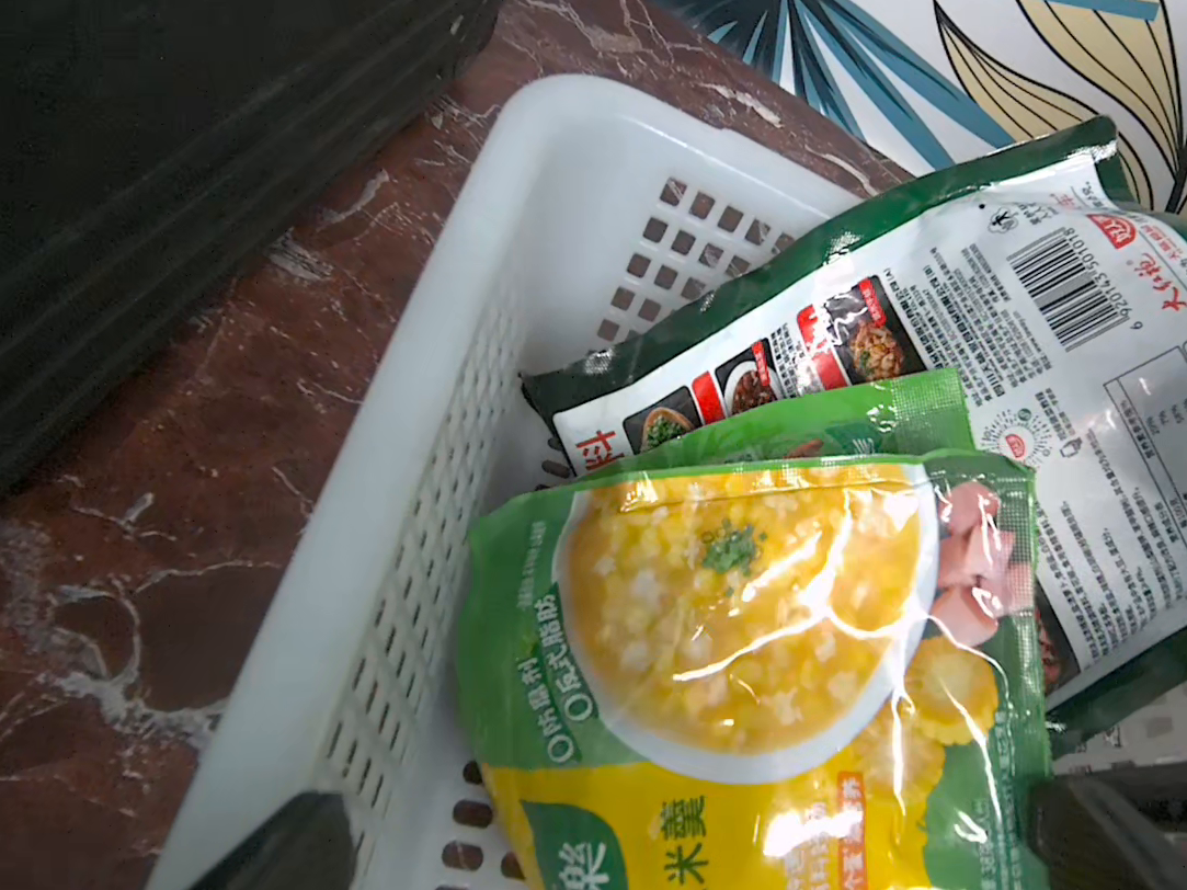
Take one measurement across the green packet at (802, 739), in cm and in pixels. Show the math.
Physical span ≈ 13.9 cm
Edges: (479, 764), (1043, 722)
Span in pixels = √((1043 − 479)² + (764 − 722)²) = 566 px
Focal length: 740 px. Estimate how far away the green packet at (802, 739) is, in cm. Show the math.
Depth = focal length × physical span ÷ span in pixels = 740 × 13.9 ÷ 566 = 18.2 cm
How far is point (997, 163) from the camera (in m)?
0.24
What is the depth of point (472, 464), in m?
0.20
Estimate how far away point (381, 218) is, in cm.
29.1
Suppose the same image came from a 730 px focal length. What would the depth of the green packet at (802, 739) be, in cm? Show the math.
Depth = focal length × physical span ÷ span in pixels = 730 × 13.9 ÷ 566 = 17.9 cm
